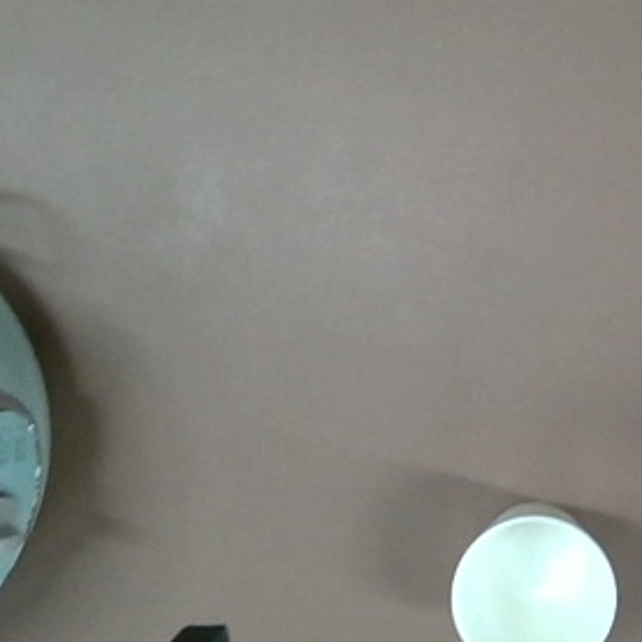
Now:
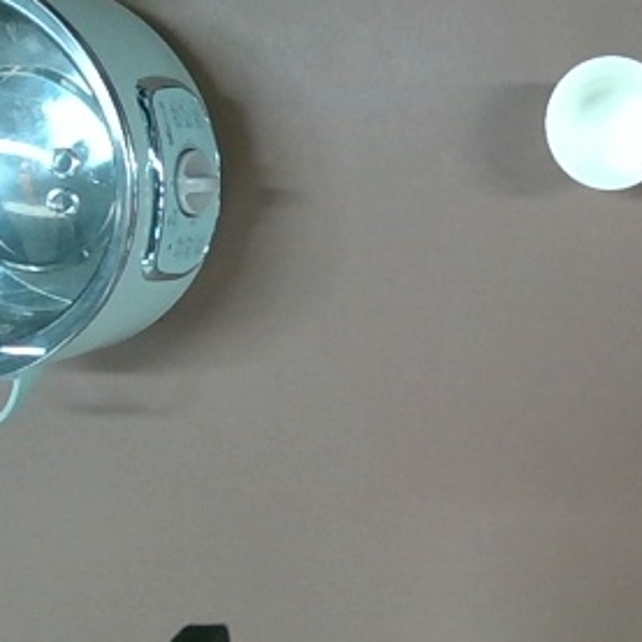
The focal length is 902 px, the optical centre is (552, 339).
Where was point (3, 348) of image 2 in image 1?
out of view
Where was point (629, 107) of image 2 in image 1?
[562, 580]
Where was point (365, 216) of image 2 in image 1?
[214, 579]
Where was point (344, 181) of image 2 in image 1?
[200, 531]
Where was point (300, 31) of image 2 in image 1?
[196, 343]
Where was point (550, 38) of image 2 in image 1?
[493, 429]
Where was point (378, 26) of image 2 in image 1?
[293, 363]
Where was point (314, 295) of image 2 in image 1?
out of view
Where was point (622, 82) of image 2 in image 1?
[561, 549]
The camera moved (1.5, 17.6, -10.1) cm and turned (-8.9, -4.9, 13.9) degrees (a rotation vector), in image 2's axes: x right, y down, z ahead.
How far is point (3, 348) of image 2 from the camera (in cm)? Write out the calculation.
Same point in image 1: out of view, so can't triangulate
Estimated depth ≈ 53.3 cm
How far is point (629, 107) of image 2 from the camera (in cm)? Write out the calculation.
Same point in image 1: (562, 580)
Lens distortion: small
Without the rotation = (562, 580) rotated by (8.9, 4.9, -13.9) degrees = (677, 419)
Disparity in y = 419 - 107 = 312 px
Pixels from centre = 419 - 339 = 80 px
Depth = (focal length × move down - pixels from centre × move ahead) / disparity = (902 × 17.6 - 80 × (-10.1)) / 312 = (15875.2 - (-808)) / 312 = 16683.2 / 312 = 53.5 cm
